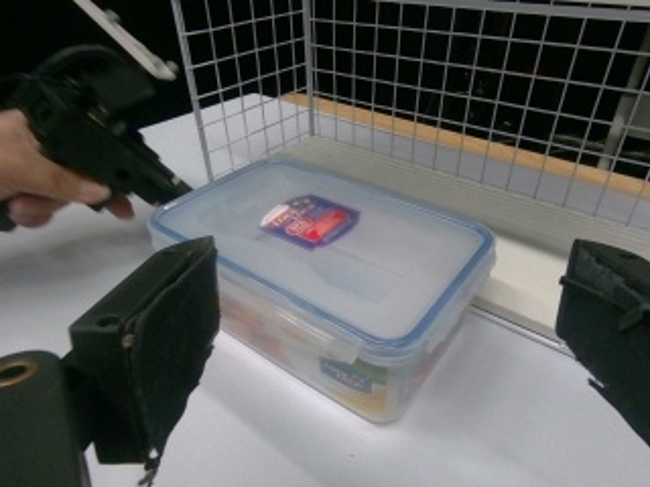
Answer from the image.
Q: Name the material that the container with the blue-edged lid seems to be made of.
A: Clear plastic
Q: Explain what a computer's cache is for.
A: A cache stores frequently used data so that it can be accessed more quickly.
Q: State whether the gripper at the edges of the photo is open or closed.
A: The gripper is open, with its two jaws wide apart.
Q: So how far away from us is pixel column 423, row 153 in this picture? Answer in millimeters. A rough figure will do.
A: Estimated at 499 mm.
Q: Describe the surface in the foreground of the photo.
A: It is a smooth white tabletop.
